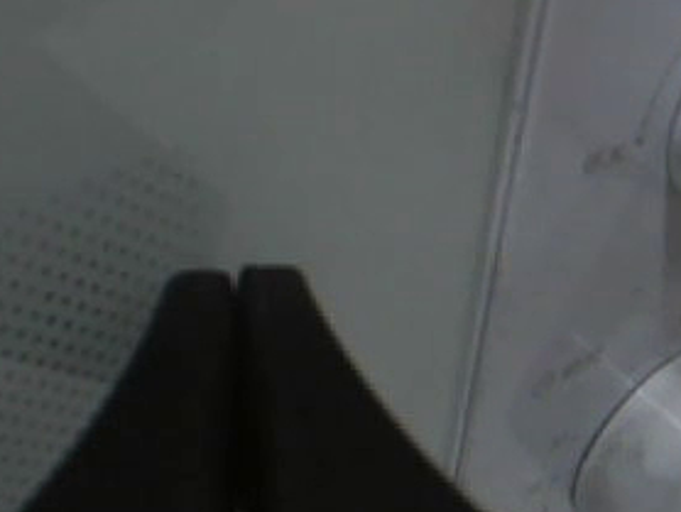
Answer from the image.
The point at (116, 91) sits 4.1in from the camera.
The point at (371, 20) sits 4.8in from the camera.
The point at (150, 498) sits 3.2in from the camera.
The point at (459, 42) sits 5.2in from the camera.
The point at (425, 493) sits 3.3in from the camera.
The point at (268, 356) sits 3.9in from the camera.
